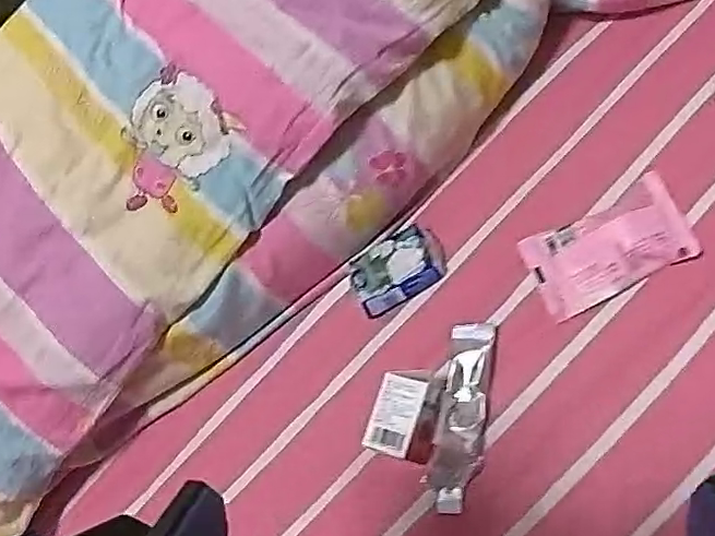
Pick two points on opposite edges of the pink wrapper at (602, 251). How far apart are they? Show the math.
Actual size ≈ 12.3 cm
Opposite edges: (540, 285), (679, 210)
Size in the image = √((679 − 540)² + (285 − 210)²) = 158 px
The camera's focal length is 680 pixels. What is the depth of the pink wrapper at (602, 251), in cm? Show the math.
Depth = focal length × actual size ÷ size in the image = 680 × 12.3 ÷ 158 = 52.9 cm
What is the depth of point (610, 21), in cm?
59.7
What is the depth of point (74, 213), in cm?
52.1
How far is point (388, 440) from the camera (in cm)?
48.6
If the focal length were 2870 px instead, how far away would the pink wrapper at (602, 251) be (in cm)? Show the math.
Depth = focal length × actual size ÷ size in the image = 2870 × 12.3 ÷ 158 = 223.4 cm
